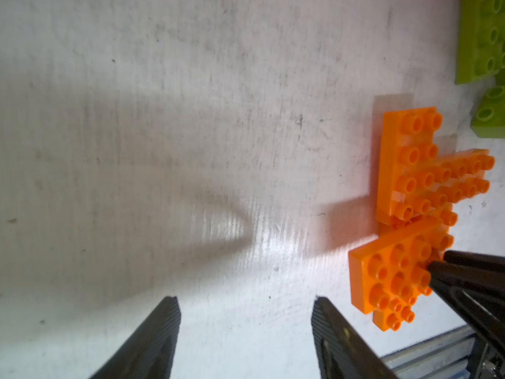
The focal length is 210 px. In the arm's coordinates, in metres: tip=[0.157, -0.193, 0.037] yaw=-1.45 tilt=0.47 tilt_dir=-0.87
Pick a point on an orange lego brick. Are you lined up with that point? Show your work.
Orange lego brick: at (390, 277)
Going straight down, the gripper lands at: (227, 273)
Offset right in the image ≈ 0.091 m
Offset up in the image ≈ -0.007 m
Image right, in the arm's axes = (cos(yaw), sin(yaw)) = (cos(-1.45), sin(-1.45)) = (0.121, -0.993)
Image up, in the arm's axes = (-sin(yaw), cos(yaw)) = (0.993, 0.121)
Move = offset right · image right + offset up · image up = 0.091 · (0.121, -0.993) + (-0.007) · (0.993, 0.121) = (0.004, -0.091) m
New position = tip + move = (0.157, -0.193) + (0.004, -0.091) = (0.161, -0.284) m
Length of the move = √(0.004² + (-0.091)²) = 0.091 m
Lined up (within 0.02 m)? 0.091 ≥ 0.02, so no
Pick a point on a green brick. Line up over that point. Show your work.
Green brick: at (498, 118)
Going straight down, the gripper lands at: (227, 273)
Offset right in the image ≈ 0.200 m
Offset up in the image ≈ 0.080 m
Image right, in the arm's axes = (cos(yaw), sin(yaw)) = (cos(-1.45), sin(-1.45)) = (0.121, -0.993)
Image up, in the arm's axes = (-sin(yaw), cos(yaw)) = (0.993, 0.121)
Move = offset right · image right + offset up · image up = 0.200 · (0.121, -0.993) + 0.080 · (0.993, 0.121) = (0.104, -0.189) m
New position = tip + move = (0.157, -0.193) + (0.104, -0.189) = (0.261, -0.382) m
Length of the move = √(0.104² + (-0.189)²) = 0.216 m
Lined up before the move (within 0.02 m)? 0.216 ≥ 0.02, so no
